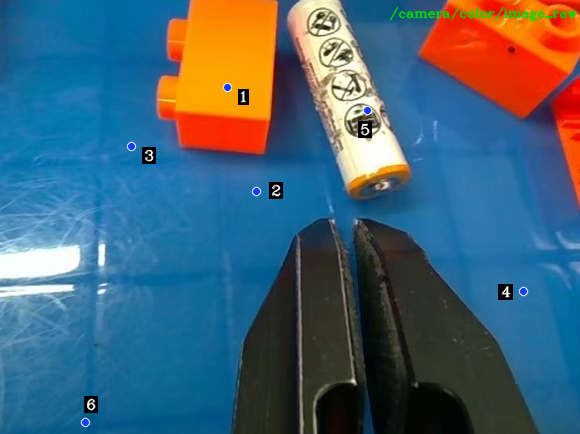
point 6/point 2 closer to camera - point 6
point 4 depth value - 11.9 cm
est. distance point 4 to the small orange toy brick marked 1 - 8.4 cm
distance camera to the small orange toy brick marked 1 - 10.9 cm
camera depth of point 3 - 11.9 cm
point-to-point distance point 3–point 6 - 6.2 cm
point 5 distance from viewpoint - 11.6 cm
